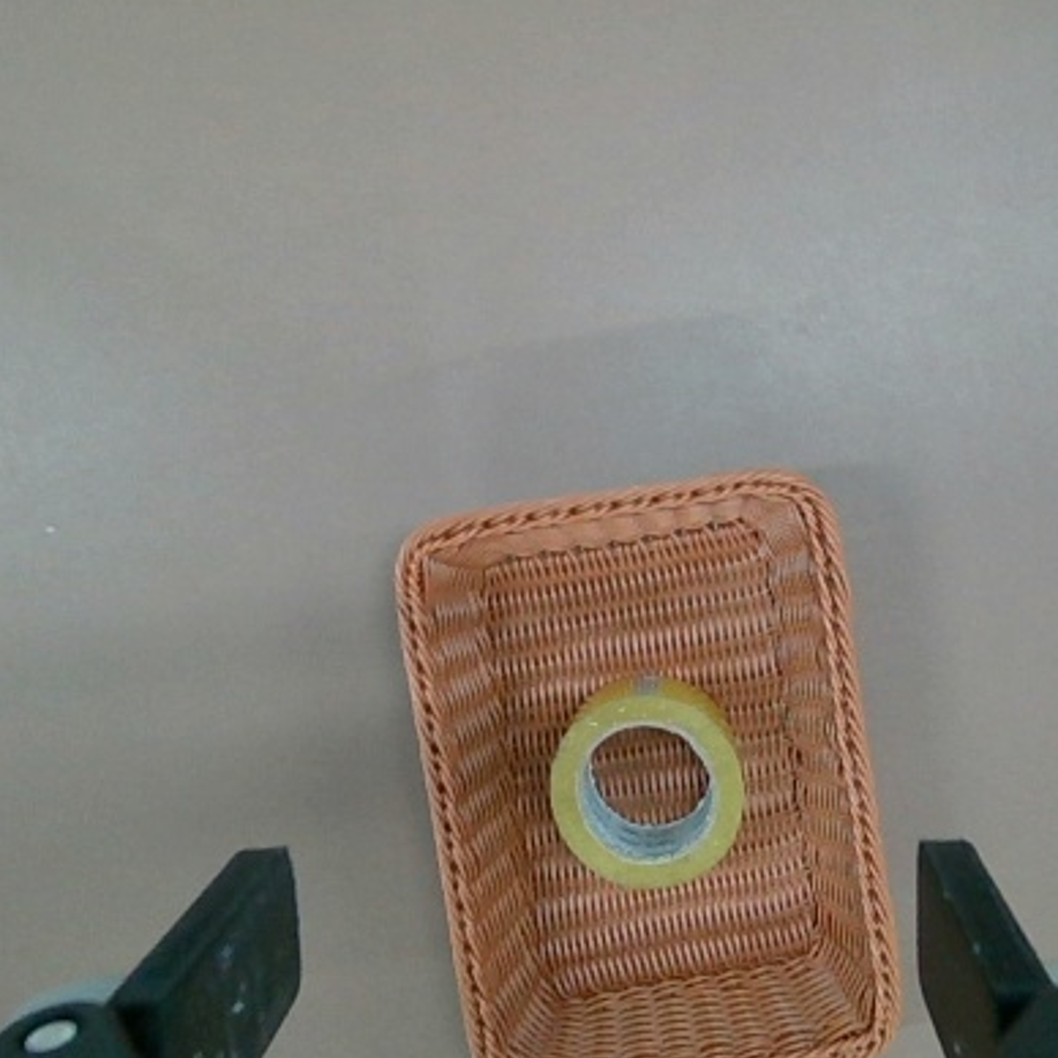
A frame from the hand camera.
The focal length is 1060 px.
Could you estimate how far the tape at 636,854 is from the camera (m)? 0.606
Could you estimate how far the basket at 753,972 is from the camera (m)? 0.641
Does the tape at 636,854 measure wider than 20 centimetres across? no
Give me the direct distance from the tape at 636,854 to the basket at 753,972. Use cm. 11.5
